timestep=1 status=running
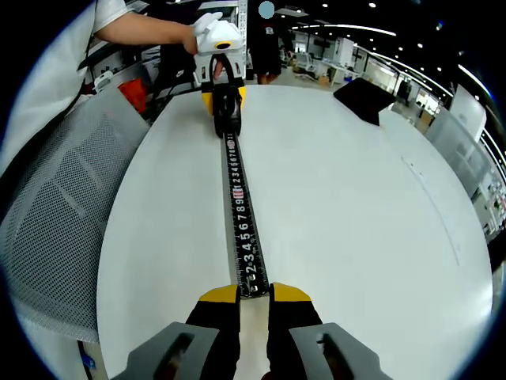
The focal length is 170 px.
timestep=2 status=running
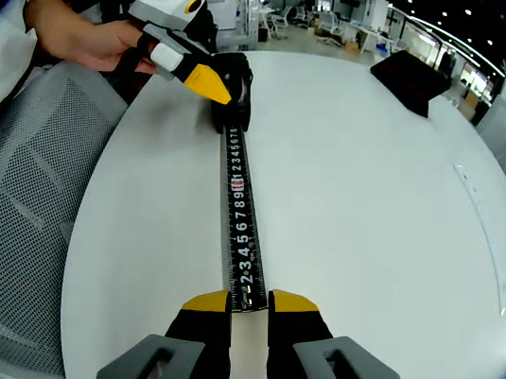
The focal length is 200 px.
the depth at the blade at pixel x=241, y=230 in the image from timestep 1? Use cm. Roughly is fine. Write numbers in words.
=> fifteen centimetres
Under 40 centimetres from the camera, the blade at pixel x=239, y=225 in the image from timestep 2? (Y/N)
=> Y
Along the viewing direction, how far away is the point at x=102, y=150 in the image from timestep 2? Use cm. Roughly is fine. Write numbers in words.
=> twenty-four centimetres
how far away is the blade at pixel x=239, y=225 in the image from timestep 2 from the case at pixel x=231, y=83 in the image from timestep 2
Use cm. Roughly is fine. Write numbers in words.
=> fifteen centimetres
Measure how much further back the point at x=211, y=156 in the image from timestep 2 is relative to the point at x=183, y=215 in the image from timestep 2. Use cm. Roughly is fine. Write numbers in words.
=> four centimetres
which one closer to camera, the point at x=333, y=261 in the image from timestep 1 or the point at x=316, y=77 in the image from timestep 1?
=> the point at x=333, y=261 in the image from timestep 1
